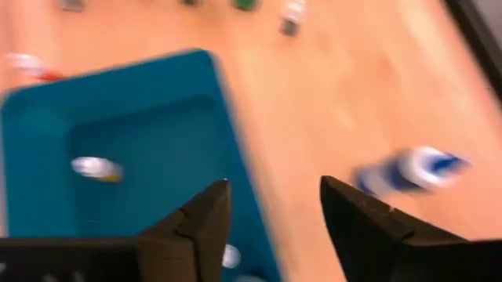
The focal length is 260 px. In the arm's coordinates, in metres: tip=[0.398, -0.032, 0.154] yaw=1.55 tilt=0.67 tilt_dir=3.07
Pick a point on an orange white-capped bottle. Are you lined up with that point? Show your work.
Orange white-capped bottle: pixel (25, 62)
Spot straight below the gripper: (256, 207)
Gap right in the picture ≈ -0.223 m
Gap up in the picture ≈ 0.130 m
Picture right, in the arm's axes = (cos(yaw), sin(yaw)) = (cos(1.55), sin(1.55)) = (0.021, 1.000)
Picture up, in the arm's axes = (-sin(yaw), cos(yaw)) = (-1.000, 0.021)
Move = gap right · picture right + gap up · picture up = -0.223 · (0.021, 1.000) + 0.130 · (-1.000, 0.021) = (-0.135, -0.220) m
Target = tip + move = (0.398, -0.032) + (-0.135, -0.220) = (0.263, -0.252) m
Distance to move = √((-0.135)² + (-0.220)²) = 0.258 m
Lined up (within 0.02 m)? 0.258 ≥ 0.02, so no
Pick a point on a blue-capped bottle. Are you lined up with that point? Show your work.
Blue-capped bottle: pixel (420, 171)
Spot straight below the gripper: (256, 207)
Gap right in the picture ≈ 0.117 m
Gap up in the picture ≈ 0.020 m
Picture right, in the arm's axes = (cos(yaw), sin(yaw)) = (cos(1.55), sin(1.55)) = (0.021, 1.000)
Picture up, in the arm's axes = (-sin(yaw), cos(yaw)) = (-1.000, 0.021)
Move = gap right · picture right + gap up · picture up = 0.117 · (0.021, 1.000) + 0.020 · (-1.000, 0.021) = (-0.018, 0.117) m
Target = tip + move = (0.398, -0.032) + (-0.018, 0.117) = (0.380, 0.085) m
Distance to move = √((-0.018)² + 0.117²) = 0.118 m
Lined up (within 0.02 m)? 0.118 ≥ 0.02, so no
